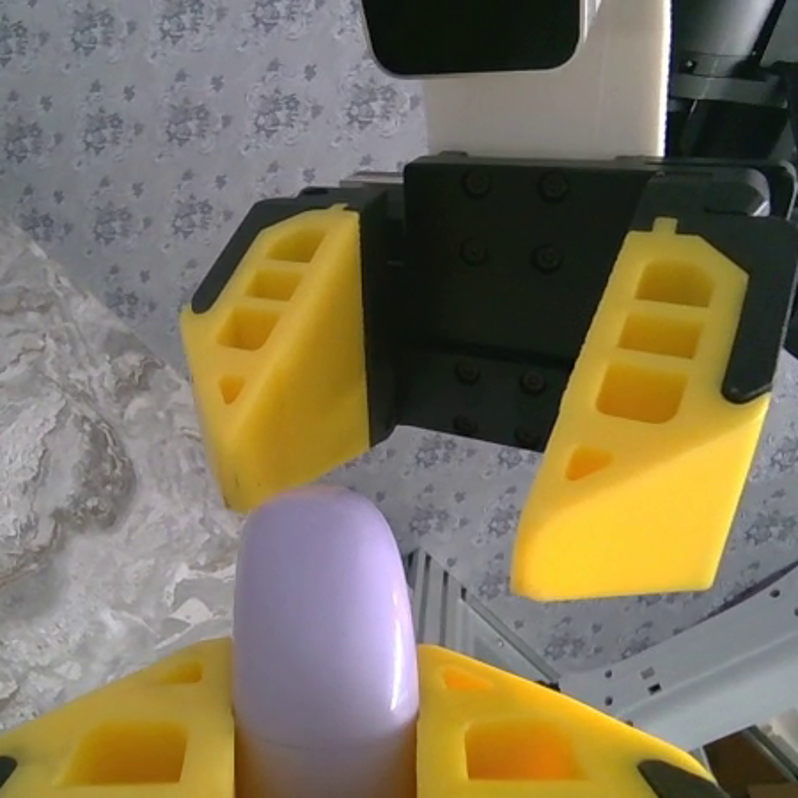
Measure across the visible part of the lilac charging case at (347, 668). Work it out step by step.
Real size ~ 1.9 cm
Edge pixels: (233, 668), (417, 668)
Apparent size = 417 - 233 = 184 px
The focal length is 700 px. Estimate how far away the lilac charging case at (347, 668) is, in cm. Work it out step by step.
Distance = focal length * real size / apparent size = 700 * 1.9 / 184 = 7.2 cm
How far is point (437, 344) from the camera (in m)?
0.173
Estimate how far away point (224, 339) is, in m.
0.130
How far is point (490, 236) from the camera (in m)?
0.151
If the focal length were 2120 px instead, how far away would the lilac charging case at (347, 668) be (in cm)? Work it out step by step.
Distance = focal length * real size / apparent size = 2120 * 1.9 / 184 = 21.9 cm
